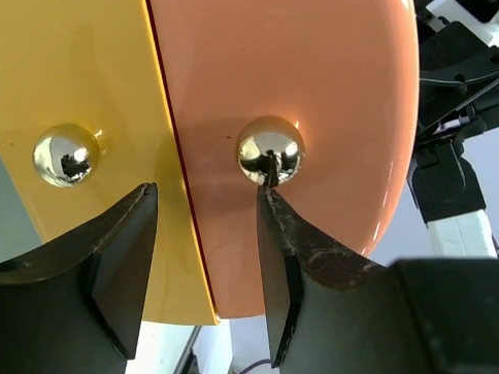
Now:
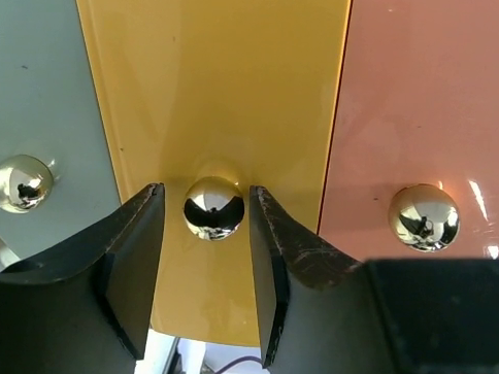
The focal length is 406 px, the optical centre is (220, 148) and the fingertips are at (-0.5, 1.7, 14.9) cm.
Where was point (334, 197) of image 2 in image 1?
[187, 139]
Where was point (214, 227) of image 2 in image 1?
[68, 173]
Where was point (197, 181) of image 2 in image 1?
[48, 129]
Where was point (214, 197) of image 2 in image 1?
[60, 142]
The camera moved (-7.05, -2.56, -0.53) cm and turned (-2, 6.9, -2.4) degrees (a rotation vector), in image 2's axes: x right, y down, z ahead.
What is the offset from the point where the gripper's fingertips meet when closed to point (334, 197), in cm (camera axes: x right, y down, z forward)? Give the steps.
Same point in image 1: (187, 139)
Lens distortion: small
Corrected for the turn = (187, 139) rotated by (2, -6.9, 2.4) degrees = (138, 122)
Disparity in x = 138 − 334 = -196 px
Pixels from centre = 138 − 220 = -82 px
Depth = (focal length × move right − pixels from centre × move ahead) ÷ disparity = (406 × (-7.05) − (-82) × (-0.53)) ÷ (-196) = (-2862.3 − 43.46) ÷ (-196) = -2905.76 ÷ (-196) = 14.8 cm
Right of the camera = (x − centre x) × depth ÷ focal length = (334 − 220) × 14.8 ÷ 406 = 4.2 cm
Down from the camera = (y − centre y) × depth ÷ focal length = (197 − 148) × 14.8 ÷ 406 = 1.8 cm
Offset = (right, down, depth) − fingertips = (4.2, 1.8, 14.8) − (-0.5, 1.7, 14.9) = (4.7, 0.1, -0.1) cm
Between the fingers? maybe
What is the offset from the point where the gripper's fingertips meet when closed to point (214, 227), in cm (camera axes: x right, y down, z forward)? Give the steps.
Same point in image 1: (68, 173)
Lens distortion: small
Corrected for the turn = (68, 173) rotated by (2, -6.9, 2.4) degrees = (9, 152)
Disparity in x = 9 − 214 = -205 px
Pixels from centre = 9 − 220 = -211 px
Depth = (focal length × move right − pixels from centre × move ahead) ÷ disparity = (406 × (-7.05) − (-211) × (-0.53)) ÷ (-205) = (-2862.3 − 111.83) ÷ (-205) = -2974.13 ÷ (-205) = 14.5 cm
Right of the camera = (x − centre x) × depth ÷ focal length = (214 − 220) × 14.5 ÷ 406 = -0.2 cm
Down from the camera = (y − centre y) × depth ÷ focal length = (227 − 148) × 14.5 ÷ 406 = 2.8 cm
Offset = (right, down, depth) − fingertips = (-0.2, 2.8, 14.5) − (-0.5, 1.7, 14.9) = (0.3, 1.1, -0.4) cm
Between the fingers? yes
